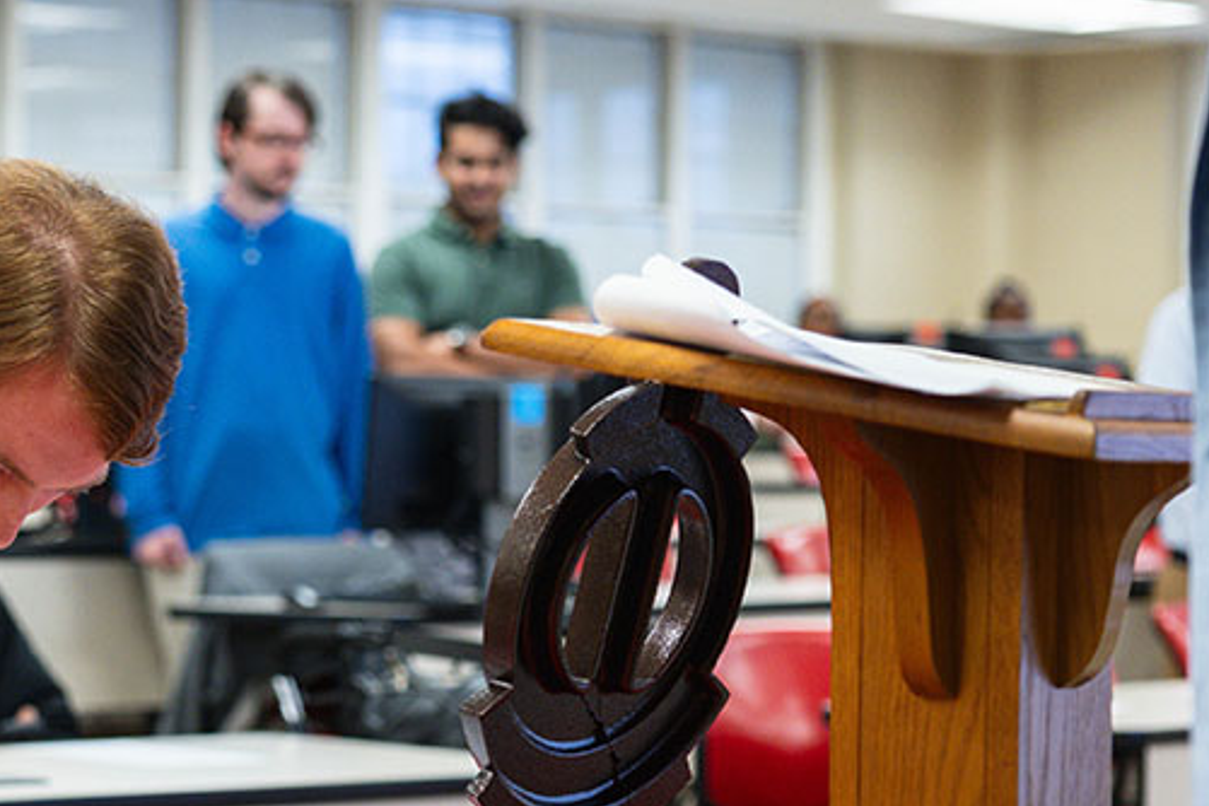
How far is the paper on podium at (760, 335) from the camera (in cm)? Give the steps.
Opposite edges: (599, 284), (1140, 389)
Actual size ≈ 28.4 cm
Size in pixels = √((1140 - 599)² + (389 - 284)²) = 551 px
Focal length ≈ 2870 px
Distance = focal length × actual size / size in pixels = 2870 × 28.4 / 551 = 147.9 cm
